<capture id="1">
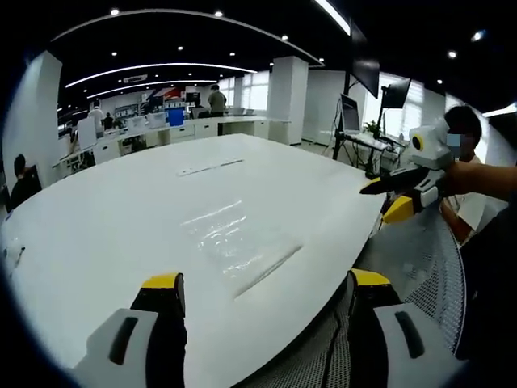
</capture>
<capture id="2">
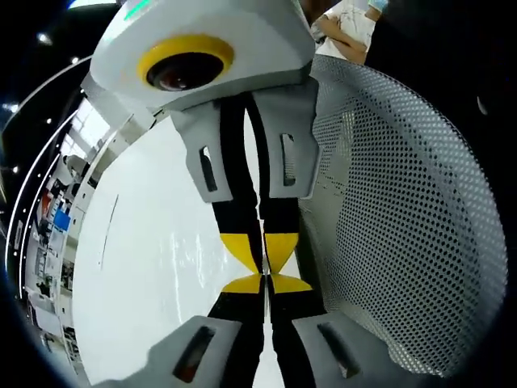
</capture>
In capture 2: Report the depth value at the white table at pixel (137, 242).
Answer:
29.9 centimeters.
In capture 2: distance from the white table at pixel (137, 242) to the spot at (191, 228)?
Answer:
17.3 centimeters.
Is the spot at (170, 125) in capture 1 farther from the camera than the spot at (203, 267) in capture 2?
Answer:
Yes.
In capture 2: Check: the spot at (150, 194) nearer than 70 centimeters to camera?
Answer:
Yes.
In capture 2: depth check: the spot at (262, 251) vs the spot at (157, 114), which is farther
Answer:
The spot at (157, 114).
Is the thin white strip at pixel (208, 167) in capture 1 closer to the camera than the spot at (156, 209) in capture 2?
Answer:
No.
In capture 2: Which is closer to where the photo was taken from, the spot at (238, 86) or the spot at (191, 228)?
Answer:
The spot at (238, 86).
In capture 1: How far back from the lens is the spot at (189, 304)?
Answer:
18.9 centimeters.
